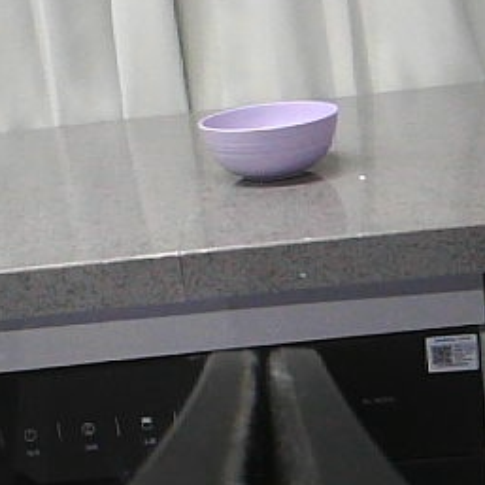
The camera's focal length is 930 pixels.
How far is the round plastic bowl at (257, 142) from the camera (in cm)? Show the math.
Physical size ≈ 11.5 cm
Opposite edges: (208, 148), (332, 135)
Size in pixels = √((332 - 208)² + (148 - 135)²) = 125 px
Depth = focal length · physical size / size in pixels = 930 · 11.5 / 125 = 85.6 cm
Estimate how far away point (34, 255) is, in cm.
74.3
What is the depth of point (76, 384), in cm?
75.0
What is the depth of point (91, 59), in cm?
132.4
